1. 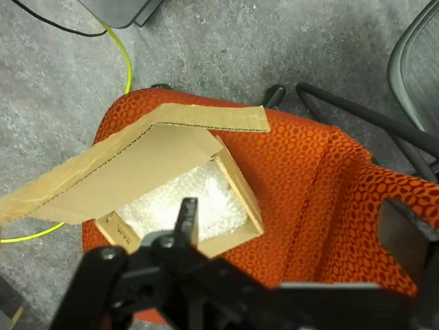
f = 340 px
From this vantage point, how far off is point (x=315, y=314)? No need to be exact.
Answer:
Approx. 0.08 m.
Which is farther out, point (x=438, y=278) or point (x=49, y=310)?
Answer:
Point (x=49, y=310).
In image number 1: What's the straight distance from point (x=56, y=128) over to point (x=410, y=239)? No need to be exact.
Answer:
Approx. 1.13 m.
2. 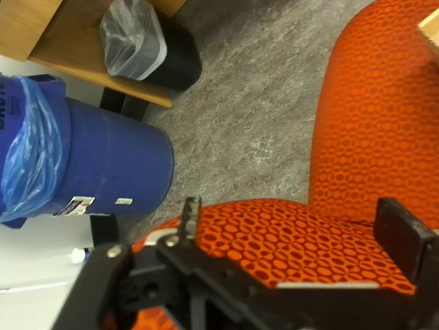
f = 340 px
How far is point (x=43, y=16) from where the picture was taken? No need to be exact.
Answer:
Approx. 1.06 m.
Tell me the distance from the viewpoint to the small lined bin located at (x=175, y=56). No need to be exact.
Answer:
Approx. 1.45 m.
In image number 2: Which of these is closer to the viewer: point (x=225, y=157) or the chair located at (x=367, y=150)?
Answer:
The chair located at (x=367, y=150).
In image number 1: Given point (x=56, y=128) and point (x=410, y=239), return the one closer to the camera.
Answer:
Point (x=410, y=239).
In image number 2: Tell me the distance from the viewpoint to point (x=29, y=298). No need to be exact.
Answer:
Approx. 1.51 m.
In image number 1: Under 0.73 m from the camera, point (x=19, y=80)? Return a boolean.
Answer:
False
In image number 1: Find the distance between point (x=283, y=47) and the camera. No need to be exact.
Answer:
Approx. 1.03 m.
